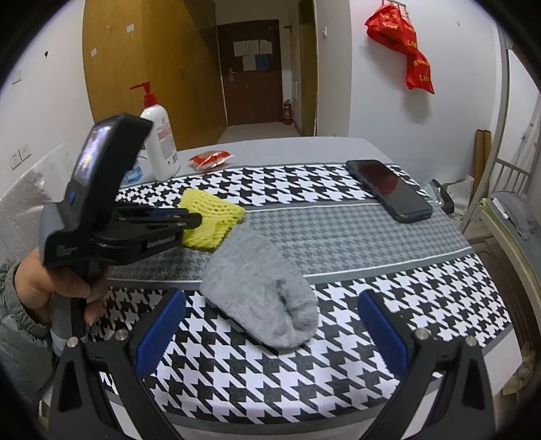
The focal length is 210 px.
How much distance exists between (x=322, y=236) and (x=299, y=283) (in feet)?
0.285

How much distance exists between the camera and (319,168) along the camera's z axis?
13.48 inches

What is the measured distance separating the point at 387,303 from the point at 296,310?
8.9 cm

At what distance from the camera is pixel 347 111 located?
109.0cm

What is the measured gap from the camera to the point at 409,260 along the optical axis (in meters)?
0.186

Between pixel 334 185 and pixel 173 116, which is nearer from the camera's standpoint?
pixel 334 185

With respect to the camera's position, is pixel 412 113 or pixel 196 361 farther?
pixel 412 113

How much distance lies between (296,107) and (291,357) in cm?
331.4

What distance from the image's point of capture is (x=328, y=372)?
12.0 cm

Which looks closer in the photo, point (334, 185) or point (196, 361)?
point (196, 361)

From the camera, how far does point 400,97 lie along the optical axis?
93.4cm

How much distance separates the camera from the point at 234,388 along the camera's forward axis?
0.375ft

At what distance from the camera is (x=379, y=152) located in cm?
40.6

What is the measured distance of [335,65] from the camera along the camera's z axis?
107.0 centimetres

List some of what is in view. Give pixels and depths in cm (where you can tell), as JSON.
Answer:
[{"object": "yellow net", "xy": [212, 216]}, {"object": "dark phone", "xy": [388, 189], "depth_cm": 26.7}]

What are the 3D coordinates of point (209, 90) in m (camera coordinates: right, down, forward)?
(-0.837, -1.897, 2.250)

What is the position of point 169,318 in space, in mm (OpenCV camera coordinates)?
(-50, 44, 88)

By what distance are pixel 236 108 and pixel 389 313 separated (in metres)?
3.918
